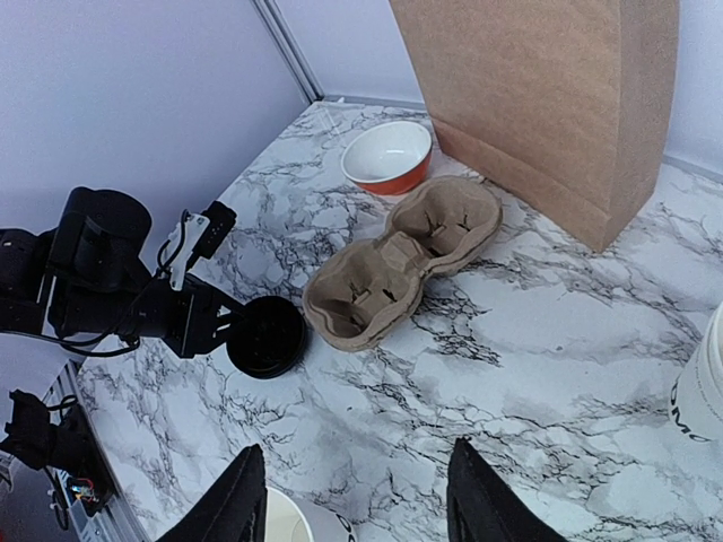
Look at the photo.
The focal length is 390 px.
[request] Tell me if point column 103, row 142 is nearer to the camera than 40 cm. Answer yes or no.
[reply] No.
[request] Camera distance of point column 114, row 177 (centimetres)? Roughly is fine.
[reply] ~56 cm.
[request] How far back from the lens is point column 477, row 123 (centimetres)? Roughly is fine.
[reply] ~38 cm.
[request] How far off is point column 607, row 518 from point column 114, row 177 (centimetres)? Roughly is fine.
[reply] ~76 cm.
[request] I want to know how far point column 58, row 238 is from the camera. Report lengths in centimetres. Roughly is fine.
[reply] ~22 cm.
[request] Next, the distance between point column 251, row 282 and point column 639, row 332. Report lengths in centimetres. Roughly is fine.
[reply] ~45 cm.
